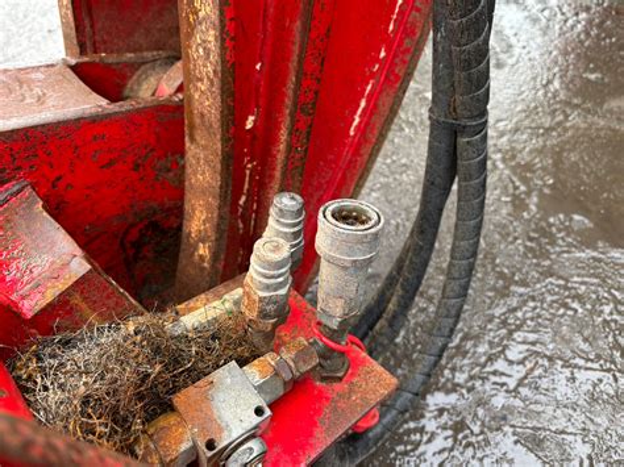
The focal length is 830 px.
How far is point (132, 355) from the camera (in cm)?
46.3
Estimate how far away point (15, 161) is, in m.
0.52
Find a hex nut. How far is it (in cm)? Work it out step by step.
Position in the image: (266, 378)
Edge pixels: (257, 359), (275, 399)
Size in pixels = sqrt((275 - 257)^2 + (399 - 359)^2) = 44 px
Real size: about 2.5 cm
Distance = focal length * real size / size in pixels = 830 * 2.5 / 44 = 47.2 cm
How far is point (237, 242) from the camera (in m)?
0.61
